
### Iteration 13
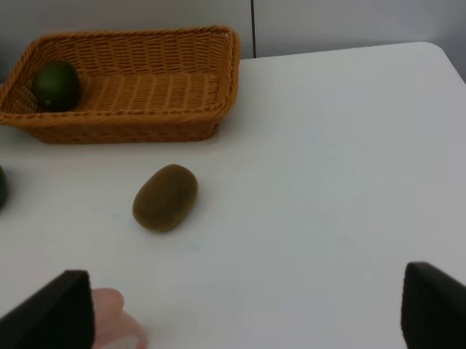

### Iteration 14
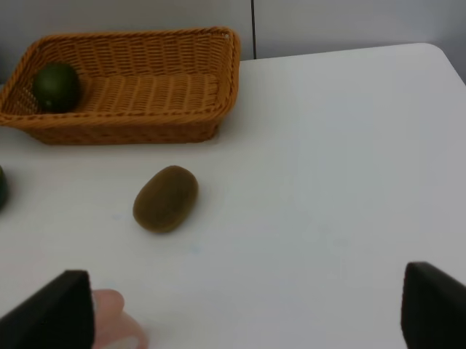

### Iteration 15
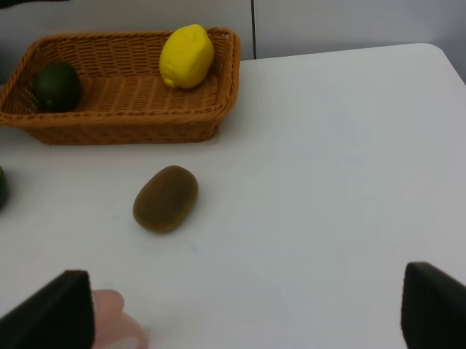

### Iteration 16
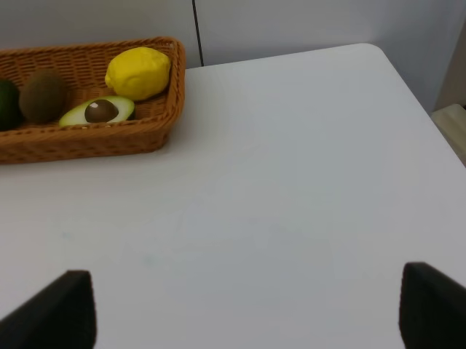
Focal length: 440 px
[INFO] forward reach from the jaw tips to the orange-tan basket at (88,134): 0.382 m
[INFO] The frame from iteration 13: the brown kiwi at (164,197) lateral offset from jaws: 0.065 m to the left
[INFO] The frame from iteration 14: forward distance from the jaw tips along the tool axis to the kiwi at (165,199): 0.313 m
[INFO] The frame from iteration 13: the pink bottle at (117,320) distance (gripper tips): 0.258 m
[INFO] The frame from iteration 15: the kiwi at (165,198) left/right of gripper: Left
